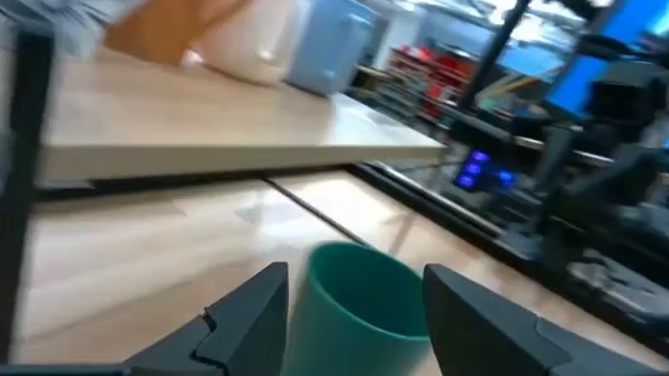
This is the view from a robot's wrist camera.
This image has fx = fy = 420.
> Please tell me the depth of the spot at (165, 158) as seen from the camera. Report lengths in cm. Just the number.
15.3
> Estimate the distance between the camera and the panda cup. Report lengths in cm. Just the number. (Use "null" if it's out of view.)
null
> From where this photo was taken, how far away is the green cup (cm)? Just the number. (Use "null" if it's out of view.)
18.0
